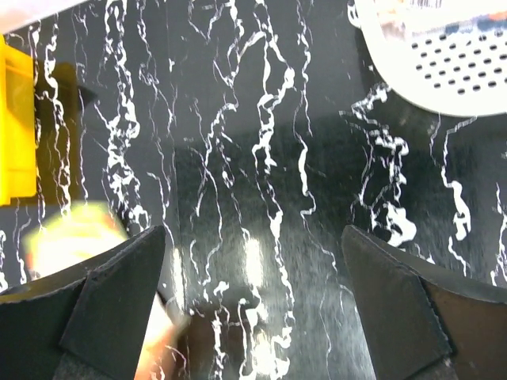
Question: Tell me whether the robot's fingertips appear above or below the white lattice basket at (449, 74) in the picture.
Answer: The robot's fingertips appear below the white lattice basket at (449, 74) in the picture.

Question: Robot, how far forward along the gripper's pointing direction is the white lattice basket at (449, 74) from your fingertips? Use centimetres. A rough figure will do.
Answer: Along the gripper's pointing direction, the white lattice basket at (449, 74) lies ahead of the fingertips by 18 centimetres.

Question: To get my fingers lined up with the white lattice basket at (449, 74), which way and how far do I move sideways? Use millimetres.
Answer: The horizontal offset in the image from the tool tip to the white lattice basket at (449, 74) is 180 millimetres to the right.

